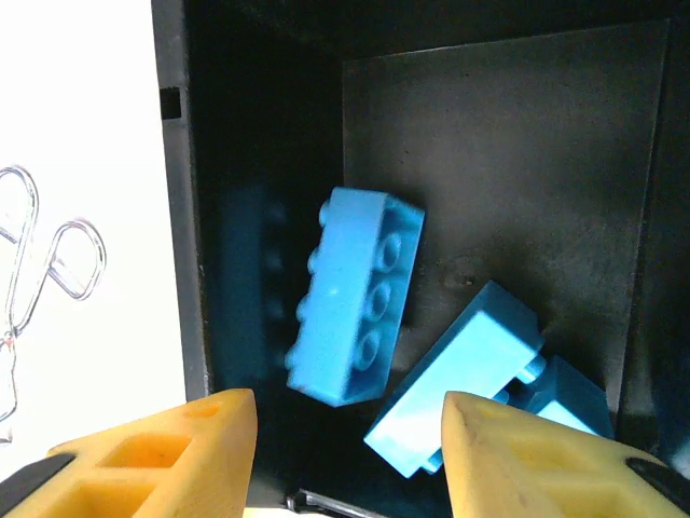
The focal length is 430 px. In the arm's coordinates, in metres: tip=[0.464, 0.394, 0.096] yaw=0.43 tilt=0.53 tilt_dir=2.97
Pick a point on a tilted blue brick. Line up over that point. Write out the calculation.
Tilted blue brick: pixel (356, 297)
Where the gripper would land: (433, 319)
Gap right in the image ≈ -0.015 m
Gap up in the image ≈ 0.016 m
Image right, in the arm's axes = (cos(yaw), sin(yaw)) = (cos(0.43), sin(0.43)) = (0.909, 0.417)
Image up, in the arm's axes = (-sin(yaw), cos(yaw)) = (-0.417, 0.909)
Move = gap right * image right + gap up * image up = -0.015 * (0.909, 0.417) + 0.016 * (-0.417, 0.909) = (-0.020, 0.008) m
Target = tip + move = (0.464, 0.394) + (-0.020, 0.008) = (0.444, 0.402) m
Distance to move = sqrt((-0.020)^2 + 0.008^2) = 0.022 m
Lined up before the move (within 0.02 m)? 0.022 >= 0.02, so no
